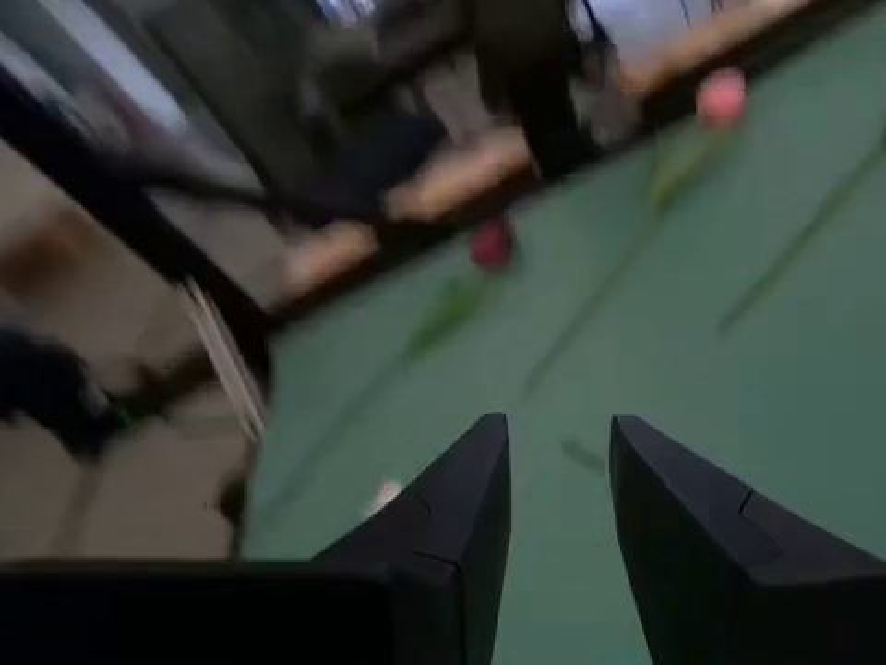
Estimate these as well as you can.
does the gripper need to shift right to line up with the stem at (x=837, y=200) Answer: yep
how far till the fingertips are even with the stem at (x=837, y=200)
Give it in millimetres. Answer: 315 mm
